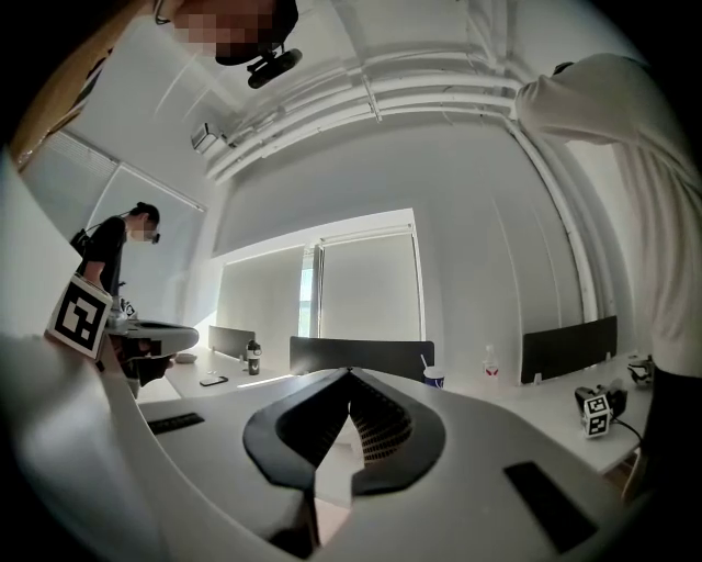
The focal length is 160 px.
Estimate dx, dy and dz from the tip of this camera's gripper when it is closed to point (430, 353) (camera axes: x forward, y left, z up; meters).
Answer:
(0.554, -0.356, -0.258)

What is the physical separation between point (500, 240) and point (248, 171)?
2.787m

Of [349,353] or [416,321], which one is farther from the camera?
[416,321]

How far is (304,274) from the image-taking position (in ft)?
4.173

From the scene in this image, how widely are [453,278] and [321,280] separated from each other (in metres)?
0.877

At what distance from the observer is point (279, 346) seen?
1167mm

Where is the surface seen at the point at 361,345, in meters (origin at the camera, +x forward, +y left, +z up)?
(0.776, -0.047, -0.299)

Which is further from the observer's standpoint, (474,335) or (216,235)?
(216,235)

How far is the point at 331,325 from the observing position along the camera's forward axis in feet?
3.693

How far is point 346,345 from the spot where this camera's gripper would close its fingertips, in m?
0.741

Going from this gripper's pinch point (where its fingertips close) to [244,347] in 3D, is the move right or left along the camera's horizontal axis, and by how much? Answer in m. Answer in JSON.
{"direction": "left", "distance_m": 0.790}

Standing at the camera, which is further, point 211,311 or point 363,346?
point 211,311

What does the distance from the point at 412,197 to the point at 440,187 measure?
0.209 m

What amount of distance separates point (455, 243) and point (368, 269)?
0.574m

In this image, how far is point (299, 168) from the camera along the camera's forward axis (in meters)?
1.373

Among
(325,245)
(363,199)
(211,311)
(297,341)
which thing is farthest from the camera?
(211,311)

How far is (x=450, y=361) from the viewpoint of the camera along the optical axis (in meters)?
0.707

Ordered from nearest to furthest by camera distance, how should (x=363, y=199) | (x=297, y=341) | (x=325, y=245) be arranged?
(x=297, y=341)
(x=363, y=199)
(x=325, y=245)

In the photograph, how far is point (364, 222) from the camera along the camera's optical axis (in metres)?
1.073

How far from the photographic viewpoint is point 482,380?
52.3 centimetres

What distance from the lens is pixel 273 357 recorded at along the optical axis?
45.73 inches

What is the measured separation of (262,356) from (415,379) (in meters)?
1.163

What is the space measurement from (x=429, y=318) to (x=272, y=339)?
3.717ft

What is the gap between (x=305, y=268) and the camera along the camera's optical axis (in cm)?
128.3

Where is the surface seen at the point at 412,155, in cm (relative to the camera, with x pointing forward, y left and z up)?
(102.1, -46.3, 97.4)

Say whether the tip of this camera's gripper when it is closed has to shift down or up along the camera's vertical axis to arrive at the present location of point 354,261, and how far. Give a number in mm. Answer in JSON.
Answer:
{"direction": "up", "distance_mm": 211}

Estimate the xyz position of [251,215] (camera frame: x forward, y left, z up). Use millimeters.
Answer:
(1446, 1006, 688)
